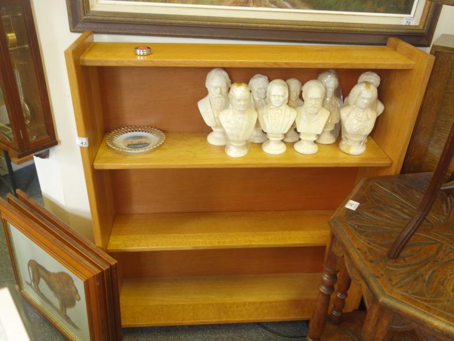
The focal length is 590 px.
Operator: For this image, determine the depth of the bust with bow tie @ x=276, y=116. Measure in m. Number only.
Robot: 1.75
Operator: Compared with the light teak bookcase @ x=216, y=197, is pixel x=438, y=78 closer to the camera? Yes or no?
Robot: yes
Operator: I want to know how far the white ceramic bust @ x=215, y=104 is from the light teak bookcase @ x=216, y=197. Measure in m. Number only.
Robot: 0.41
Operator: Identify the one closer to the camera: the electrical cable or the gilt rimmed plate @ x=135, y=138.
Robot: gilt rimmed plate
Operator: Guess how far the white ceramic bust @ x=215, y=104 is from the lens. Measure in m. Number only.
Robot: 1.76
